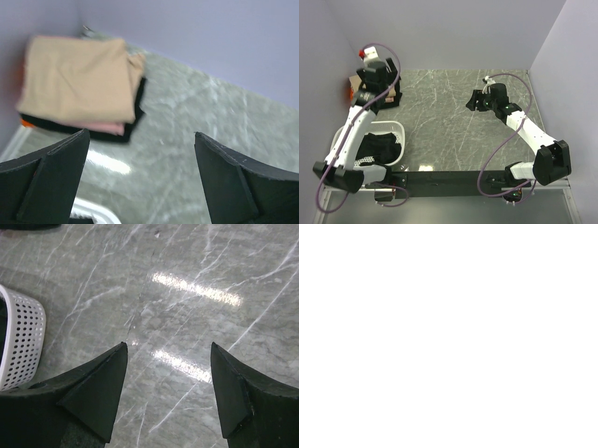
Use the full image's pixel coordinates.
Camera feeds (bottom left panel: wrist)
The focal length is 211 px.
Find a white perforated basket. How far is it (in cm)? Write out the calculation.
Pixel: (21, 339)
Edges: (22, 384), (23, 294)
Span in the image = sqrt((23 - 22)^2 + (384 - 294)^2) = 90 px
True span ≈ 18.9 cm
Depth = focal length * true span / span in the image = 211 * 18.9 / 90 = 44.3 cm
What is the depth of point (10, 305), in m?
0.378
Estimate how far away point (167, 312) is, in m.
0.335
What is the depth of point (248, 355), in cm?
27.9
